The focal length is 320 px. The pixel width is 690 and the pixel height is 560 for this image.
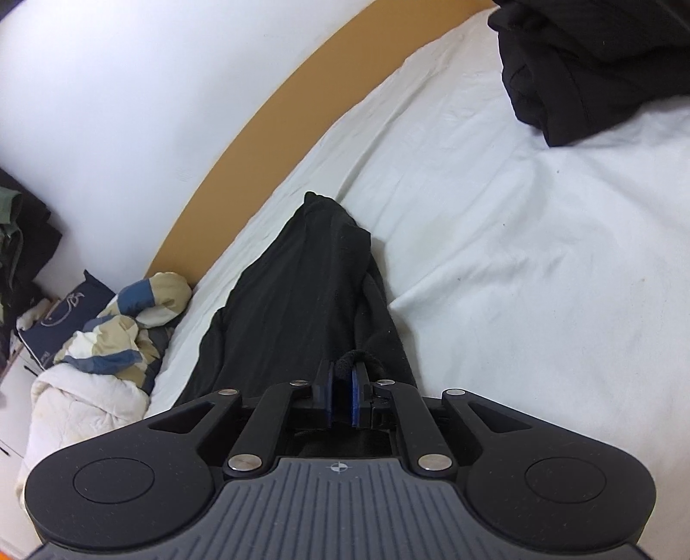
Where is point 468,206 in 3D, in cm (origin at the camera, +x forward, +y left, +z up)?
(20.6, -8.7, 5.8)

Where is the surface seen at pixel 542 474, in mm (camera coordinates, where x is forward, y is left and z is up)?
(46, -39, -36)

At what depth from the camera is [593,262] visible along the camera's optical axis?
0.357ft

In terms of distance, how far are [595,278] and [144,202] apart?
4.364 feet

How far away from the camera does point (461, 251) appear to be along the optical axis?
0.615ft

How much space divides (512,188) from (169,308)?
1206mm

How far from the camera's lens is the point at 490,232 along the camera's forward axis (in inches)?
6.91

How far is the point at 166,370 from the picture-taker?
81.2 cm

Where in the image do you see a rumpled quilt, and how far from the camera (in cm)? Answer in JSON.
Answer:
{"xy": [108, 344], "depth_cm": 78.7}

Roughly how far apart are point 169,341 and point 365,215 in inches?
40.86

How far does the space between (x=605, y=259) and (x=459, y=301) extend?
0.08m

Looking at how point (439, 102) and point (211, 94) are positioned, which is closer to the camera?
point (439, 102)

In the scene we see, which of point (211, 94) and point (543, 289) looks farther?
point (211, 94)

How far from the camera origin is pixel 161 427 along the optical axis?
6.6cm

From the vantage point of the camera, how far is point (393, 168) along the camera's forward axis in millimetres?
351

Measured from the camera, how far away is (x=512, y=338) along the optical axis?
0.420ft

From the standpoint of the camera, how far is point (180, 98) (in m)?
0.83

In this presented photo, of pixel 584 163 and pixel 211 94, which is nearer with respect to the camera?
pixel 584 163
